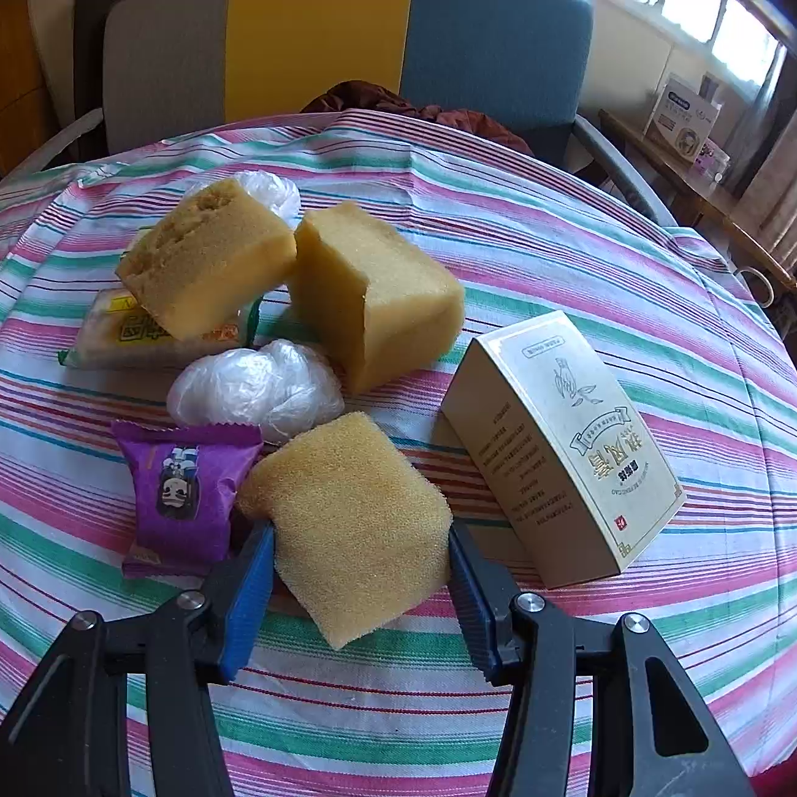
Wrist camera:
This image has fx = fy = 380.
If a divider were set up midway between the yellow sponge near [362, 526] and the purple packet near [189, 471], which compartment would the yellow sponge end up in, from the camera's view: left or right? right
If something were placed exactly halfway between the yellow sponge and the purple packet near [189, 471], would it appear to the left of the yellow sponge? yes
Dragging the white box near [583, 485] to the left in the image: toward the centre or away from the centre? toward the centre
